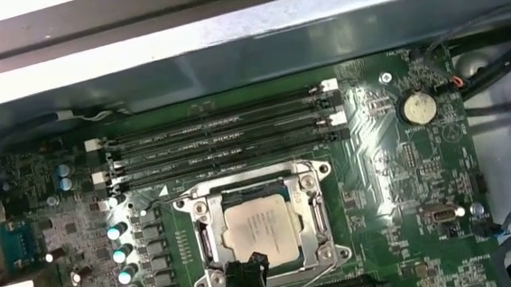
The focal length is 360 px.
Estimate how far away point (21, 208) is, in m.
0.228
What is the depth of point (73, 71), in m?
0.083
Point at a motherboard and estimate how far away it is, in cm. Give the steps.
Position in the image: (337, 171)
Edges: (53, 279), (487, 191)
Size in the image = √((487 - 53)² + (279 - 191)²) = 443 px
Actual size ≈ 28.3 cm
Depth = focal length × actual size / size in the image = 360 × 28.3 / 443 = 23.0 cm
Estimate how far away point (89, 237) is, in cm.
23.6
